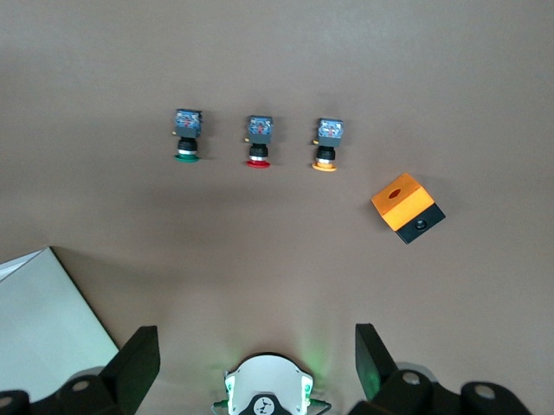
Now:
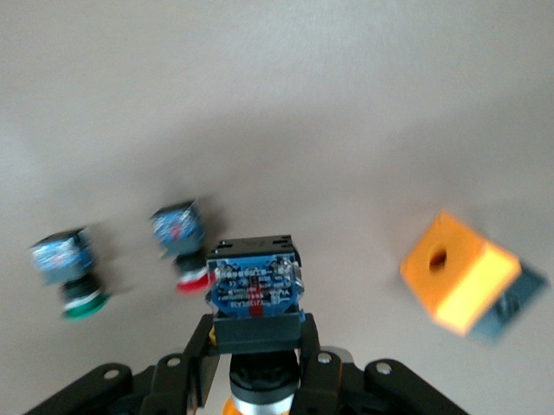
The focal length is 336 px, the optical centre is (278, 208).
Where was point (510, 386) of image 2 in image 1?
[409, 299]
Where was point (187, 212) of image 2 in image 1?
[269, 121]
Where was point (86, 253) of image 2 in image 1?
[200, 126]
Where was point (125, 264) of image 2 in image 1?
[216, 141]
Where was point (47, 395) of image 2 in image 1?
[129, 212]
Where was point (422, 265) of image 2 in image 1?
[385, 196]
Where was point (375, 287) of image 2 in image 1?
[353, 205]
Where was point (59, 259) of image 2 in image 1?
[187, 122]
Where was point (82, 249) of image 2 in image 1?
[200, 122]
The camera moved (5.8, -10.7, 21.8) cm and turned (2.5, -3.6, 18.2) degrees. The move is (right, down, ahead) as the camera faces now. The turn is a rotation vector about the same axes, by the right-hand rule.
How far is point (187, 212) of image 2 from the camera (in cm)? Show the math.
Match in image 1: (269, 121)
Lens distortion: small
Without the rotation = (269, 121) rotated by (-2.5, 3.6, -18.2) degrees = (266, 140)
Parallax in x = 266 - 187 = 79 px
Pixels from centre = 266 - 278 = -12 px
Depth = (focal length * move right - pixels from centre * move ahead) / parallax = (336 * 5.8 - (-12) * 21.8) / 79 = (1948.8 - (-261.6)) / 79 = 2210.4 / 79 = 28.0 cm
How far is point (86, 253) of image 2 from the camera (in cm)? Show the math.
Match in image 1: (200, 126)
Lens distortion: small
Without the rotation = (200, 126) rotated by (-2.5, 3.6, -18.2) degrees = (203, 167)
Parallax in x = 203 - 86 = 117 px
Pixels from centre = 203 - 278 = -75 px
Depth = (focal length * move right - pixels from centre * move ahead) / parallax = (336 * 5.8 - (-75) * 21.8) / 117 = (1948.8 - (-1635)) / 117 = 3583.8 / 117 = 30.6 cm
